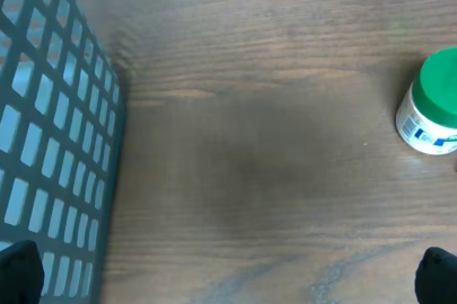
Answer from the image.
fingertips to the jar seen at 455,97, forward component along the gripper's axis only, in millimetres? ~201 mm
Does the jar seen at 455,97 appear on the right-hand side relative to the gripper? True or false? true
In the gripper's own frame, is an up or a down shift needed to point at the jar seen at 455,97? down
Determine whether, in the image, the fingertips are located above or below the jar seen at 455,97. below
